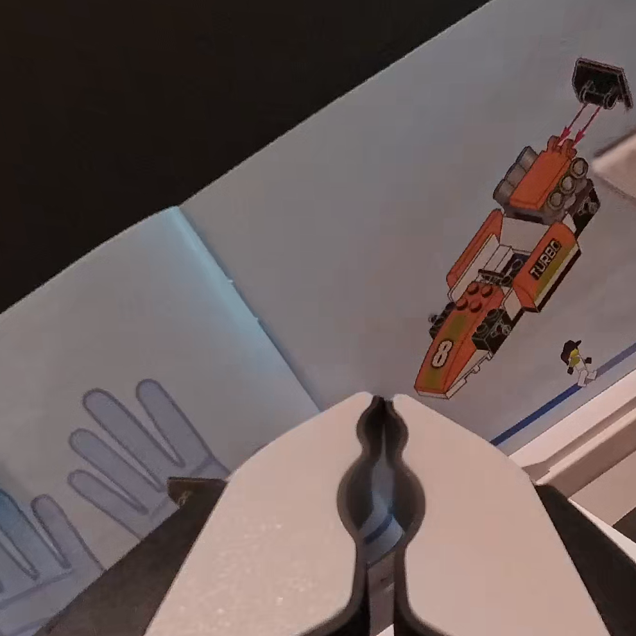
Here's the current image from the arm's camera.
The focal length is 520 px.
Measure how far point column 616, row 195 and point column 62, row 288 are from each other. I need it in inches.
5.6 in
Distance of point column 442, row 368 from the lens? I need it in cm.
14.0 cm
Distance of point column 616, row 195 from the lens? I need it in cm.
14.5 cm
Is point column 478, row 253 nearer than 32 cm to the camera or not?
yes
